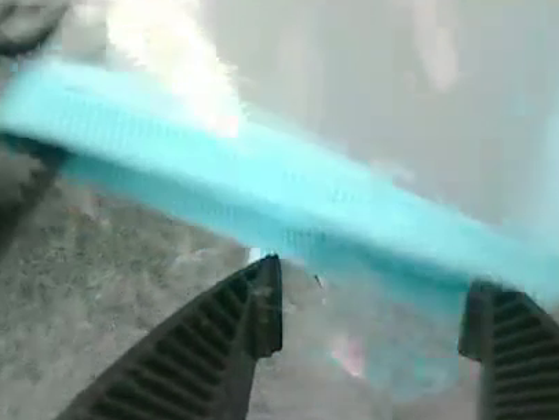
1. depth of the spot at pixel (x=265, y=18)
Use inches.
8.4 in
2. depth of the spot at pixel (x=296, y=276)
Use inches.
10.1 in
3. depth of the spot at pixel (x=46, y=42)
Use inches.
5.9 in
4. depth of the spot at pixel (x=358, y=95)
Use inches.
8.6 in
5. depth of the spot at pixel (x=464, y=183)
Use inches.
8.8 in
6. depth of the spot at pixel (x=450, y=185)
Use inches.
8.8 in
